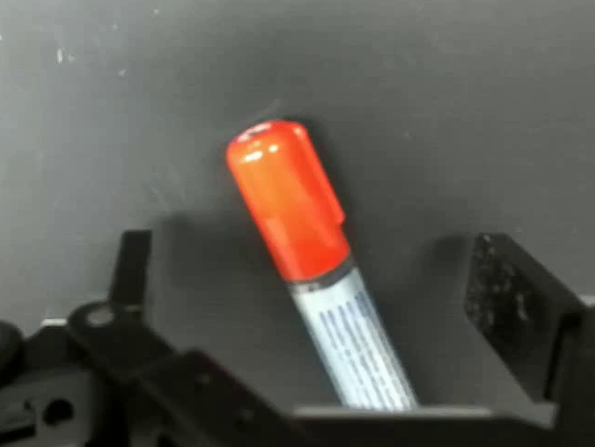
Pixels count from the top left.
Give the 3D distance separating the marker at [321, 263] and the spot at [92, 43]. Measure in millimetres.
Roughly 76 mm in a straight line.
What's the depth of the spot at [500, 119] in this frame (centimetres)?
The spot at [500, 119] sits about 17.2 cm away.
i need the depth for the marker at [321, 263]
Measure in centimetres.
16.3 cm or so.
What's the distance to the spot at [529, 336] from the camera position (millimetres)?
145 mm.
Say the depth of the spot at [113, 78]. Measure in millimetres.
Around 160 mm.
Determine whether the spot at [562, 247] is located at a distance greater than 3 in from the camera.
Yep
